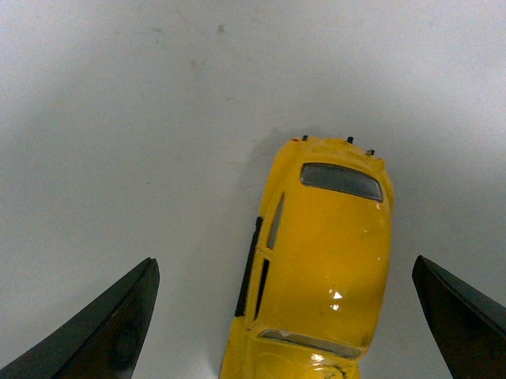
Relative to the gripper, how far over to the left or right is the toy seen at x=304, y=323?
right: 5 mm
At what distance from the camera does the toy seen at x=304, y=323 appear?
(A) 85 mm
(B) 150 mm
A
